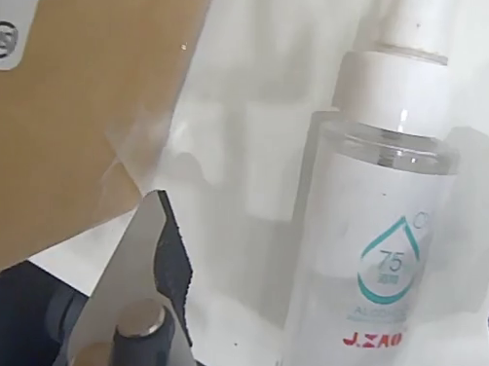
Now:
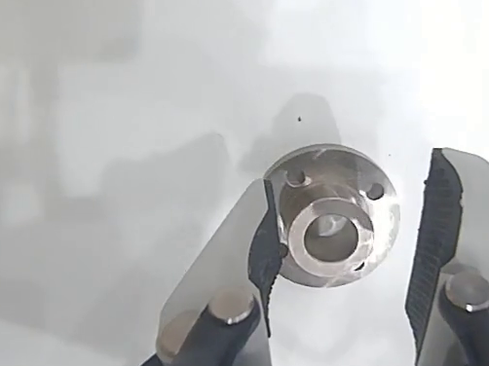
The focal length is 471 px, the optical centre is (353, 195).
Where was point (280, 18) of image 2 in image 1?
out of view
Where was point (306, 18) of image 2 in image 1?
out of view
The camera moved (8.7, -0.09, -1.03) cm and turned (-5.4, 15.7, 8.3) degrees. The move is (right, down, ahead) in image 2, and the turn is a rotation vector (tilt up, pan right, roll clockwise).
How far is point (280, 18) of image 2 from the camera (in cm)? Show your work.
In image 1: out of view, so can't triangulate
Depth ≈ 16.0 cm
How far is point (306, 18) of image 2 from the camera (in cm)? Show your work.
In image 1: out of view, so can't triangulate
Depth ≈ 16.1 cm
